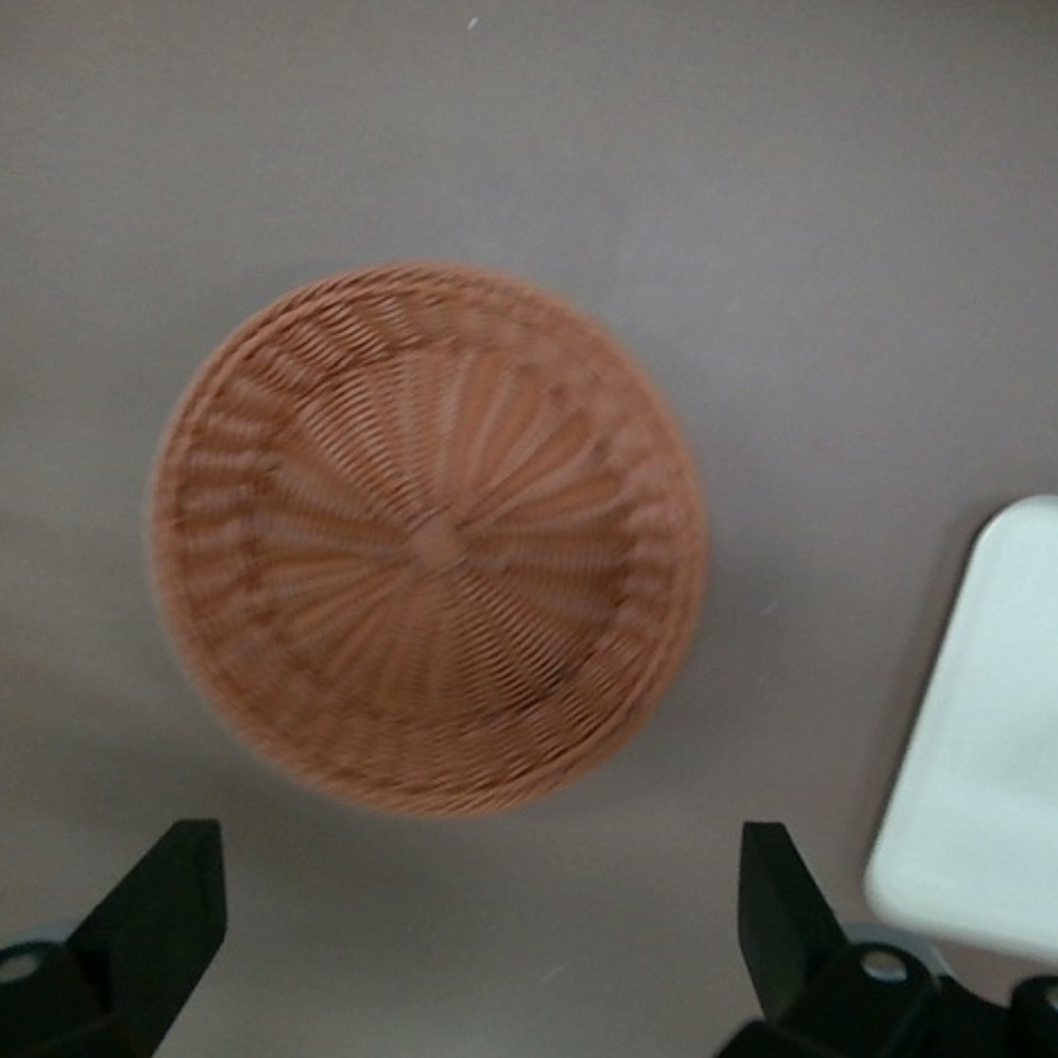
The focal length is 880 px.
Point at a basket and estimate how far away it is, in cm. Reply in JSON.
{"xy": [429, 513], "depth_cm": 50.0}
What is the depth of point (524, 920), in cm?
55.5
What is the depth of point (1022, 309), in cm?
47.5
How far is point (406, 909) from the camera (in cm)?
55.8
